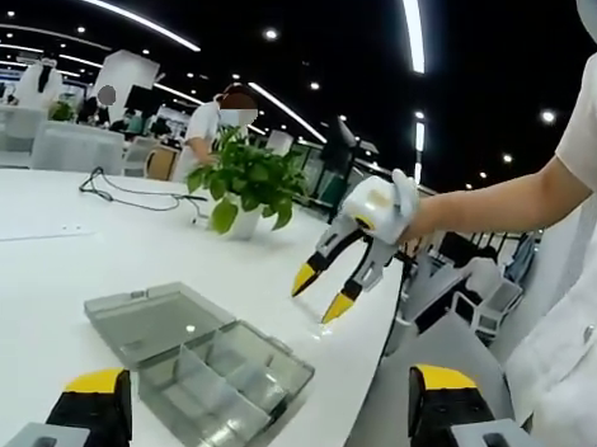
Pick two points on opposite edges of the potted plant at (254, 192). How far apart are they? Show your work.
Physical size: about 28.7 cm
Opposite edges: (204, 166), (291, 212)
Size in pixels = sqrt((291 - 204)^2 + (212 - 166)^2) = 98 px
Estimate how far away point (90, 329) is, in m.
0.26
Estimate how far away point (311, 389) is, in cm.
31.3
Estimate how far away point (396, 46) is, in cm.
224.0
